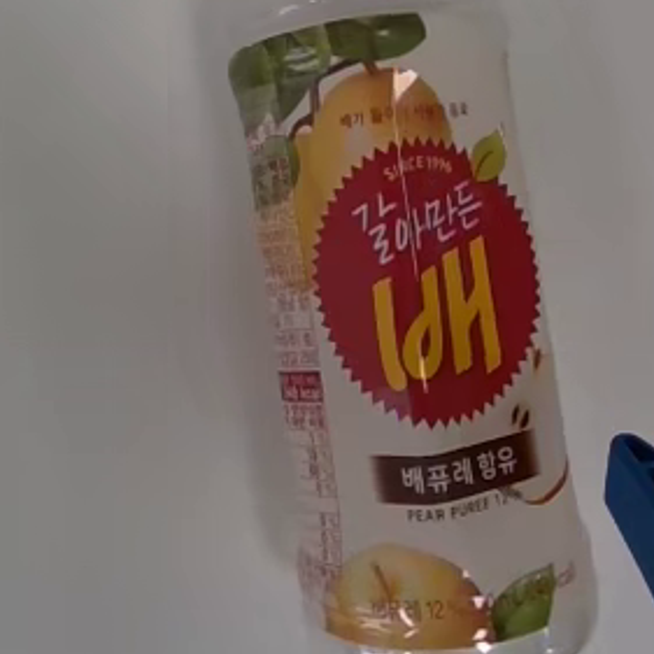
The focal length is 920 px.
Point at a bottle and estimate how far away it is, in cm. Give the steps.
Location: (371, 75)
Opposite edges: (260, 241), (524, 198)
Size in the image = √((524 - 260)² + (241 - 198)²) = 267 px
True size ≈ 5.8 cm
Distance = focal length × true size / size in the image = 920 × 5.8 / 267 = 20.0 cm
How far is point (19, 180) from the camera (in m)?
0.247
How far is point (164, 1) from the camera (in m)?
0.252
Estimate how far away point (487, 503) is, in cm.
18.7
